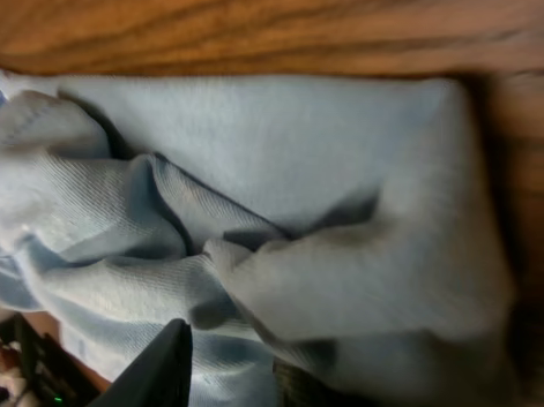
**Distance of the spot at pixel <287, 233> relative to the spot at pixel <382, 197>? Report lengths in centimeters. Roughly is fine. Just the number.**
3

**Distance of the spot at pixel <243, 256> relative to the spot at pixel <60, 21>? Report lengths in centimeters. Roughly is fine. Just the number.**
11

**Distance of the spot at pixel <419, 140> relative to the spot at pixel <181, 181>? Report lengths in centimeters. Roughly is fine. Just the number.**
7

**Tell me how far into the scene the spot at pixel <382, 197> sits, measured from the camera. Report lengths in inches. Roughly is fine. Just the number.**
3

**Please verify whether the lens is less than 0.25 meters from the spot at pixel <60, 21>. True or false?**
True

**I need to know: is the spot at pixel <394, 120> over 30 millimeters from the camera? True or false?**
True

